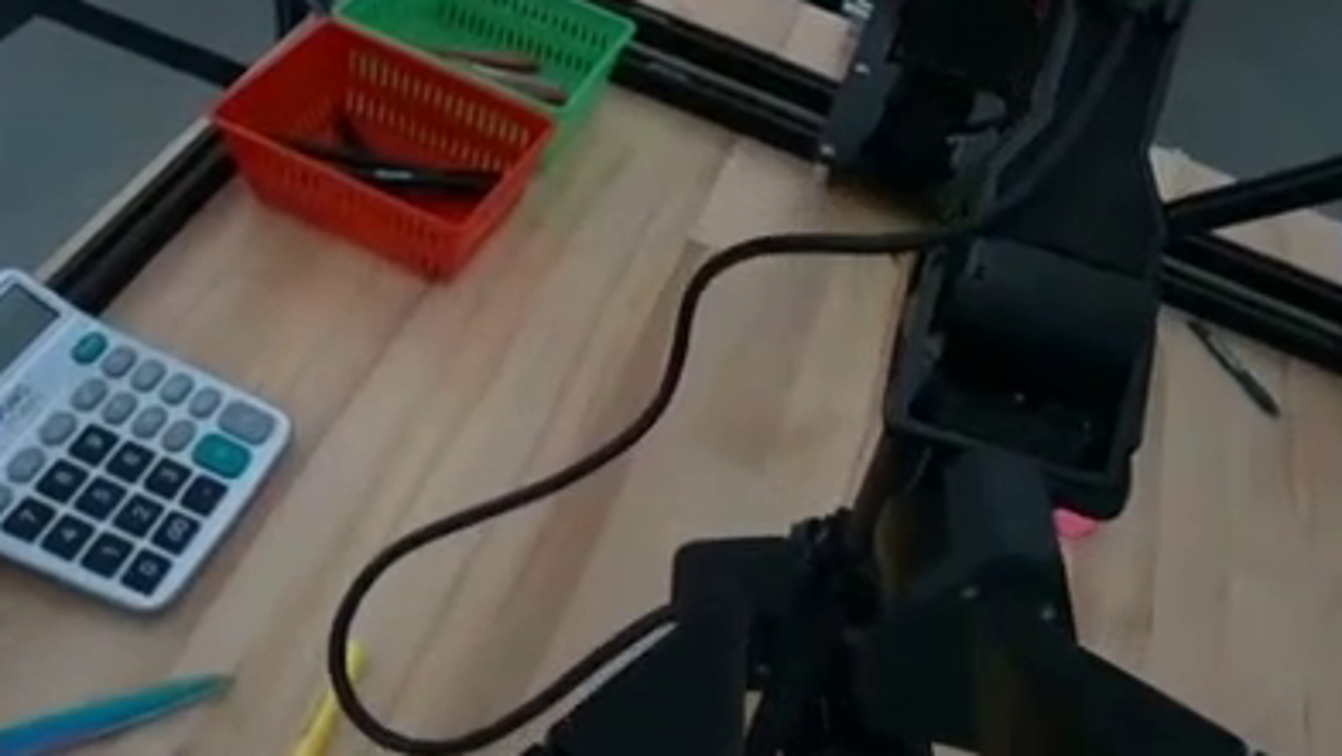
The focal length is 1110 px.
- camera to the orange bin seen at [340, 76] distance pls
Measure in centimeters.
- Its depth is about 65.0 centimeters.
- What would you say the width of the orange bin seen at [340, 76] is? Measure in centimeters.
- My estimate is 16.1 centimeters.
